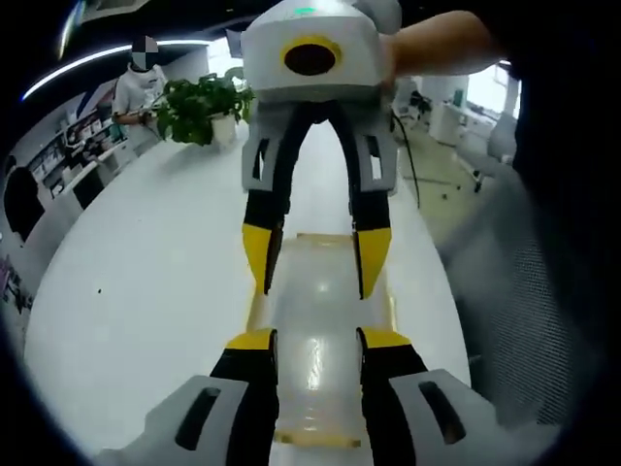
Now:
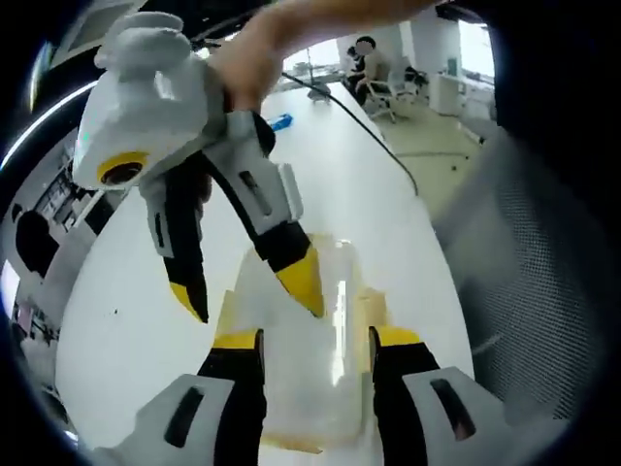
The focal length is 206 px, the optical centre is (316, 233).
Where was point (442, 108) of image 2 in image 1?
[442, 136]
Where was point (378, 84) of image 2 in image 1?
hidden
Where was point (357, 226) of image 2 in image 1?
hidden
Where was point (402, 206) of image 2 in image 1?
[410, 225]
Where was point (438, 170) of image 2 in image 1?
[429, 196]
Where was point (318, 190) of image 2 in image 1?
[332, 199]
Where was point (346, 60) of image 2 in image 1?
hidden
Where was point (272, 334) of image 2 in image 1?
[286, 334]
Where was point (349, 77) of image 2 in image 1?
hidden
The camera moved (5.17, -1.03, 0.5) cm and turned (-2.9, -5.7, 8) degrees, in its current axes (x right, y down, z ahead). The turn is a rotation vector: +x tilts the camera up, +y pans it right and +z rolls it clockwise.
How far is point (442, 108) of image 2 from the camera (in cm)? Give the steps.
In image 1: (442, 136)
Lens distortion: too large to triangulate
Estimated depth ~ 249.3 cm
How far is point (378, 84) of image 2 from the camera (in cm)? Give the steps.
In image 1: hidden, so can't triangulate
Estimated depth ~ 231.7 cm
